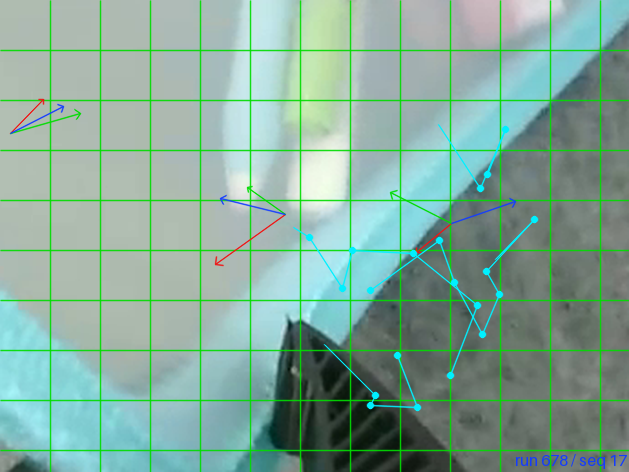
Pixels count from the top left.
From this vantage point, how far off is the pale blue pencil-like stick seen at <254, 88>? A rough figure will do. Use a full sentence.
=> The scene depth at the pale blue pencil-like stick seen at <254, 88> is 0.19 m.
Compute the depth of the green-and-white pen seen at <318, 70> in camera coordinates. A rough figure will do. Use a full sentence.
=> The green-and-white pen seen at <318, 70> sits 0.19 m from the camera.
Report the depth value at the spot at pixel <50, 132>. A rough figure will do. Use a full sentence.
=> The spot at pixel <50, 132> has a depth from the camera of 0.18 m.
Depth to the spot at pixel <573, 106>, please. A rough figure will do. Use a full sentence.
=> Relative to the camera, the spot at pixel <573, 106> sits at a depth of 0.21 m.
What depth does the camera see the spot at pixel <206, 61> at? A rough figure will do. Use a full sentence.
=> The estimated depth of the spot at pixel <206, 61> from the camera is 0.19 m.
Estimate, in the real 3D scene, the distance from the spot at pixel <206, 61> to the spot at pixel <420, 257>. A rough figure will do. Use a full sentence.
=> The direct distance between the spot at pixel <206, 61> and the spot at pixel <420, 257> works out to 0.07 m.
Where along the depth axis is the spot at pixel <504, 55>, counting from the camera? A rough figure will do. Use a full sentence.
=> The distance from the camera to the spot at pixel <504, 55> is 0.20 m.
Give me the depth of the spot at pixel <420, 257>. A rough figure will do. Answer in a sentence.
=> The distance from the camera to the spot at pixel <420, 257> comes out to 0.20 m.
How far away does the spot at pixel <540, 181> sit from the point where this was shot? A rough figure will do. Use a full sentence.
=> The spot at pixel <540, 181> has a depth from the camera of 0.21 m.
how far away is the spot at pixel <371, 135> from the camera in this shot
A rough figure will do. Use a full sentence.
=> In camera coordinates, the spot at pixel <371, 135> has a depth of 0.20 m.
